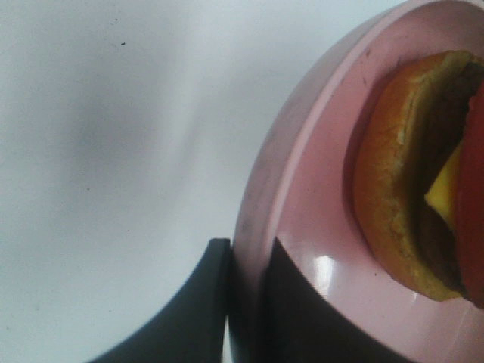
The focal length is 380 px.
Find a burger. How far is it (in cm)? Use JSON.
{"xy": [419, 175], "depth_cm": 13.8}
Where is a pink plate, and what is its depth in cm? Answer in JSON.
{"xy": [296, 202], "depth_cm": 13.8}
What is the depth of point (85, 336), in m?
0.215
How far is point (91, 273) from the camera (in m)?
0.214
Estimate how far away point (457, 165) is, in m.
0.123
